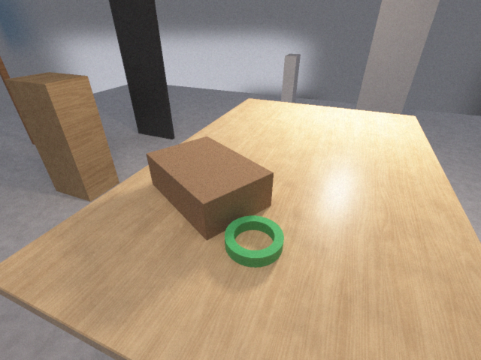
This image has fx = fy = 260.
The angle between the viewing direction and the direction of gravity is 58°.
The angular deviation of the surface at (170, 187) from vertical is 0°.
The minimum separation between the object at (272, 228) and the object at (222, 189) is 0.8 cm.
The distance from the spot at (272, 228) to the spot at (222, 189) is 12.2 cm.
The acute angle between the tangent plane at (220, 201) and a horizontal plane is 89°.
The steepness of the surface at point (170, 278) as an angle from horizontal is 0°.
